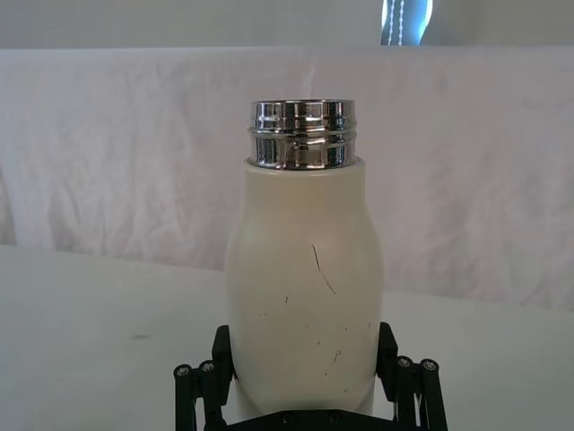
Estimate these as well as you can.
Camera-to-thermos near (304, 287) range? (Unit: inches) No need to be exact.
=> 5 inches
please estimate depth for pixel (360, 328)
(Unit: inches) No need to be exact.
=> 6 inches
Say the depth of pixel (190, 383). (Unit: inches) No need to be exact.
=> 6 inches
Now determine: pixel (513, 208) or pixel (277, 387), which is farther from the camera?
=> pixel (513, 208)
What's the depth to pixel (87, 182)? (Unit: inches) No need to be exact.
=> 23 inches
Work out how far the thermos near (304, 287) is from pixel (513, 208). (Unit: inches) No need to be exact.
=> 18 inches
How far off is pixel (37, 137) from whoever took this picture? (Unit: inches) No need to be exact.
=> 23 inches
How far into the scene is pixel (297, 206), counting from the camera? (Unit: inches) No need to be exact.
=> 5 inches
